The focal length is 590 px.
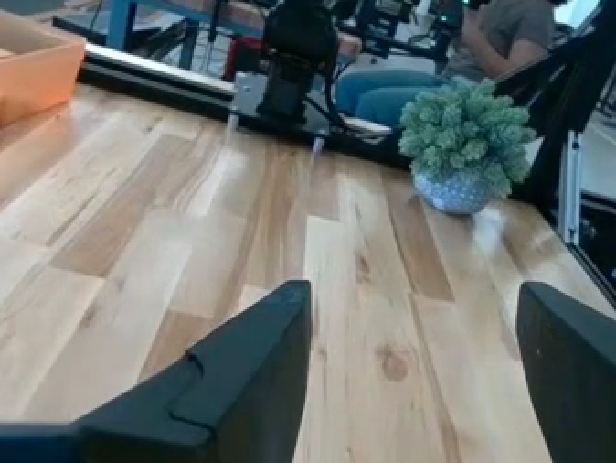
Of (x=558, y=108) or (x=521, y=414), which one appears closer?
(x=521, y=414)

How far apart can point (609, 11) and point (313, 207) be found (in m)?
0.44

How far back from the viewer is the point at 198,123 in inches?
28.04

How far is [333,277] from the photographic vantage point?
0.48m

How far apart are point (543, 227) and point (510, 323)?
0.27 metres

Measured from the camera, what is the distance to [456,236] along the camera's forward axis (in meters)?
0.62

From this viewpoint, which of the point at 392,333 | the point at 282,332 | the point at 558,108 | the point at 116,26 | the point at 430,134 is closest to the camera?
the point at 282,332

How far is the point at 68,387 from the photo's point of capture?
319 millimetres

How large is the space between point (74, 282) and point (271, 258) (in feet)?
0.49

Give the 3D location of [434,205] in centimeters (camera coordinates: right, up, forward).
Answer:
(14.7, 3.0, 67.4)

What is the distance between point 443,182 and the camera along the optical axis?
641 millimetres

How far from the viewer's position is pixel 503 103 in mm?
623

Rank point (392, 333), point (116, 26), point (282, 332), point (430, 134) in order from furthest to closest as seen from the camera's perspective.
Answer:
point (116, 26), point (430, 134), point (392, 333), point (282, 332)

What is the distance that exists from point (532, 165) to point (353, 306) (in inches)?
17.11

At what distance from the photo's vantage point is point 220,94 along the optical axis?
2.572ft

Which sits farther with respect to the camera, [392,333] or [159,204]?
[159,204]

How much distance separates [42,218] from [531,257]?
47.1 cm

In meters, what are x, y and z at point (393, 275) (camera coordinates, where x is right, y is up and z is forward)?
(0.076, -0.038, 0.511)

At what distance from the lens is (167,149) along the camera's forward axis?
621mm

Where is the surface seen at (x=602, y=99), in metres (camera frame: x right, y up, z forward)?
(0.382, 0.171, 0.725)

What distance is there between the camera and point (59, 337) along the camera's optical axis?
34.8cm

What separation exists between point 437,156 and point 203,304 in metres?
0.32

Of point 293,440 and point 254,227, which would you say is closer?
point 293,440
